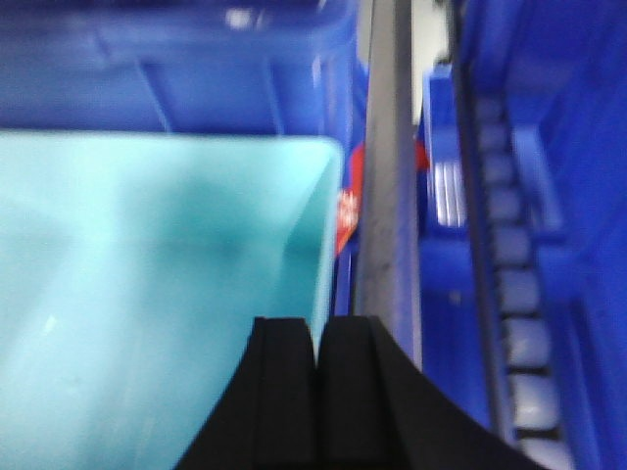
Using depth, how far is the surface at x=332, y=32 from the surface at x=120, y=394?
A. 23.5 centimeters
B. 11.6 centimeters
A
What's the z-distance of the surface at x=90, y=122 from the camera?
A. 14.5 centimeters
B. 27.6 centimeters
B
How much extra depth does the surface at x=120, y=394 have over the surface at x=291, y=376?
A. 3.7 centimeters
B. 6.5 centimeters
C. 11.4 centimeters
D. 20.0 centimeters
D
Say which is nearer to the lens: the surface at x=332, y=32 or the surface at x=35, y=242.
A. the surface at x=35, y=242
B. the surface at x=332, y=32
B
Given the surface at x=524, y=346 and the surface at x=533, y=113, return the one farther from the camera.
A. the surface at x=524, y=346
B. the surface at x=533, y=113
B
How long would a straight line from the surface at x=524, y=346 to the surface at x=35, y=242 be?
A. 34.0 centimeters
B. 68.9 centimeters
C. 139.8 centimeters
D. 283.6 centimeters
A
